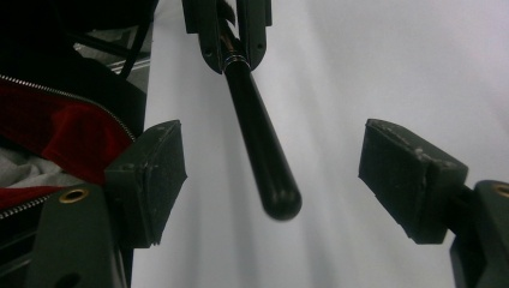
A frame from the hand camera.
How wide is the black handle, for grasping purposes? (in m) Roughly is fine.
0.01
